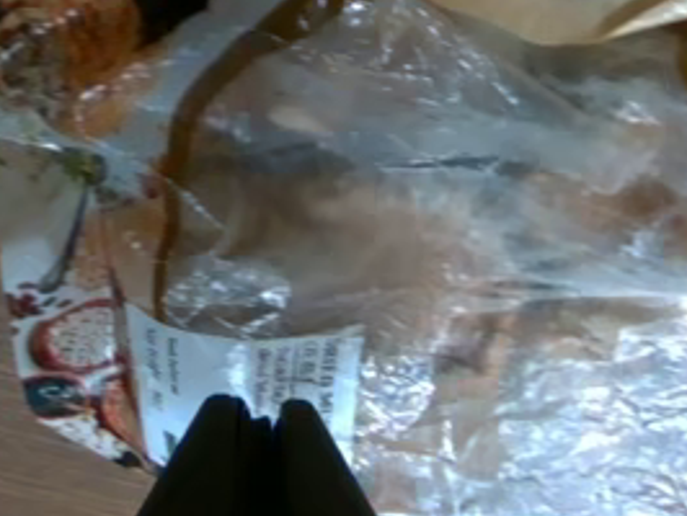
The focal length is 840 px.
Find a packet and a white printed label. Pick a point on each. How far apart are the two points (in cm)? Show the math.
Packet: pixel (556, 176), depth ≈ 10.6 cm
White printed label: pixel (189, 365), depth ≈ 12.8 cm
Offset in the image plane ≈ 5.6 cm
Depth offset = 12.8 - 10.6 = 2.2 cm
Total distance = √(offset in the image plane² + depth offset²) = √(5.6² + 2.2²) = 6.0 cm
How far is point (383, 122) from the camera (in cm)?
10.5
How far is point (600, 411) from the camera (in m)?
0.12
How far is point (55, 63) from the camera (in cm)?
10.1
